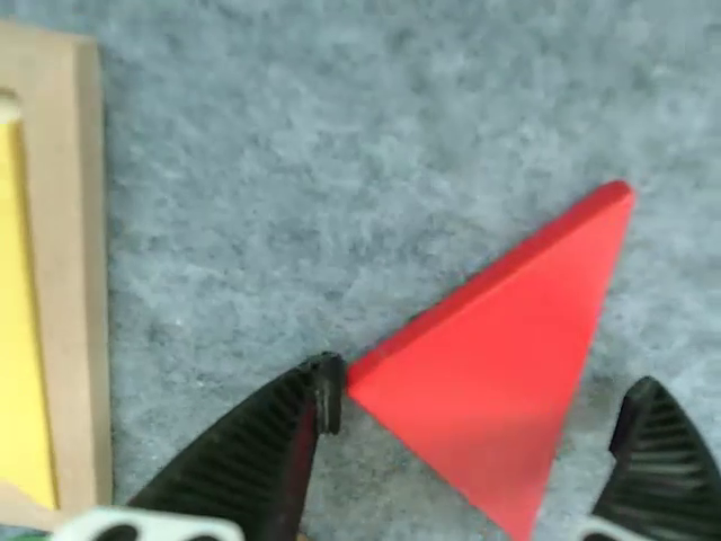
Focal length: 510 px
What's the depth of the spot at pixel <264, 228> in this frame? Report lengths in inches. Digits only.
4.0

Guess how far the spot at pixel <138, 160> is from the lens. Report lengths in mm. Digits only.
97

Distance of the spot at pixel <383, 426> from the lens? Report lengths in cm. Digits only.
12.4

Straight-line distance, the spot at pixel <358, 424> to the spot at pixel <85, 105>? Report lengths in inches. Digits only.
3.5

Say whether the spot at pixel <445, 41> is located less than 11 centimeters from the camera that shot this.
yes

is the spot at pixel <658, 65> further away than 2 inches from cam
yes

